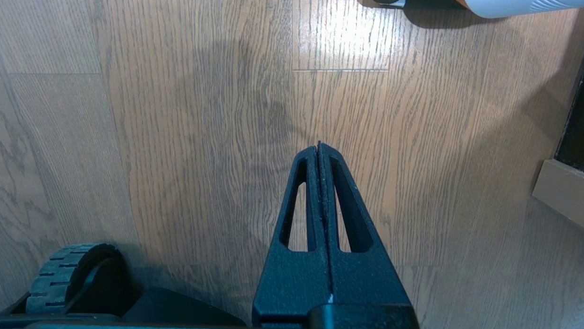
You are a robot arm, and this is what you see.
the skirting board @ (562, 191)-the spot at pixel (432, 240) closer to camera	the skirting board @ (562, 191)
which nearer the spot at pixel (448, 15) vs the spot at pixel (566, 288)	the spot at pixel (448, 15)
straight-line distance the skirting board @ (562, 191) to the spot at pixel (432, 240)	18.6 centimetres
closest between the spot at pixel (114, 282) and the spot at pixel (479, 53)	the spot at pixel (479, 53)
camera range to the spot at pixel (294, 244)	49.0 centimetres
the spot at pixel (189, 86) distance to camera	40.4 centimetres
